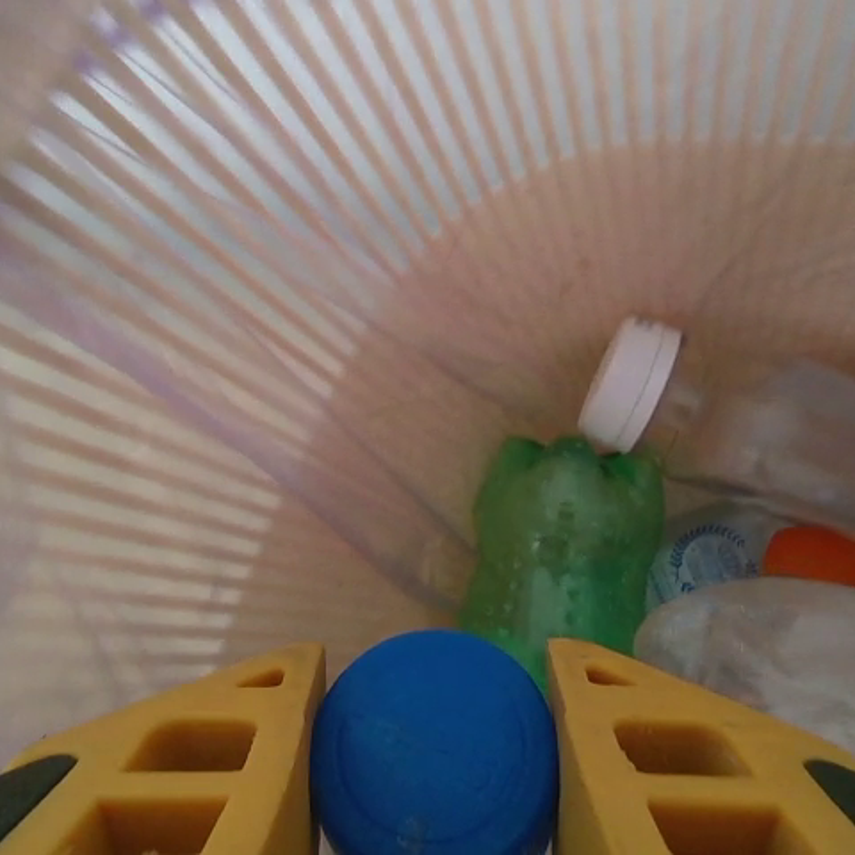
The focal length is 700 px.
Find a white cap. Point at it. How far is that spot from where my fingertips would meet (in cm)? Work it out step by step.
Where the fingertips would meet: pixel (439, 676), depth: about 9.4 cm
White cap: pixel (635, 373), depth: about 19.7 cm
Ahead = object depth - fingertip depth = 19.7 - 9.4 = 10.3 cm
Right of the fingertips: about 5.6 cm
Down from the fingertips: about -4.8 cm
Total distance = sqrt(ahead^2 + right^2 + down^2) = sqrt(10.3^2 + 5.6^2 + (-4.8)^2) = 12.7 cm
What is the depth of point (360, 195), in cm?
14.9
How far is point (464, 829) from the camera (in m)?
0.069
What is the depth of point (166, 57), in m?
0.106
